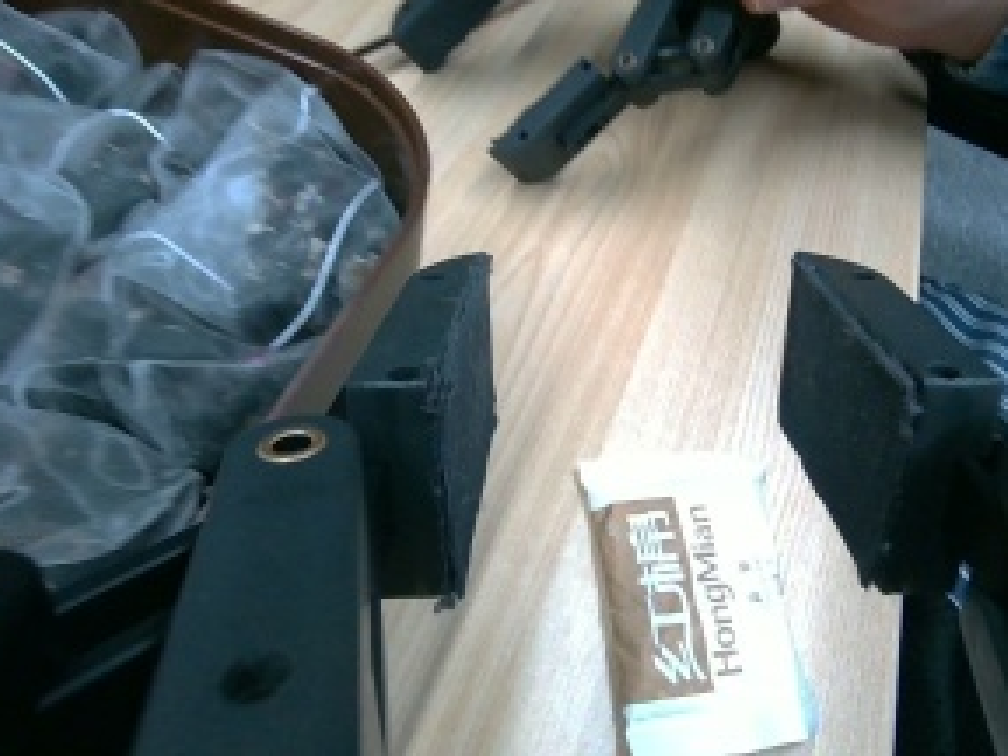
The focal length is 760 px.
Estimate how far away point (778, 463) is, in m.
0.20
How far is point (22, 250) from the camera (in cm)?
12.6
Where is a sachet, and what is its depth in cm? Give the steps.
Pixel: (698, 621)
Edge pixels: (605, 617), (778, 587)
Apparent span = √((778 - 605)² + (617 - 587)²) = 176 px
True span ≈ 4.1 cm
Distance = focal length · true span / apparent span = 760 · 4.1 / 176 = 17.7 cm
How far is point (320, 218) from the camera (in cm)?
14.8
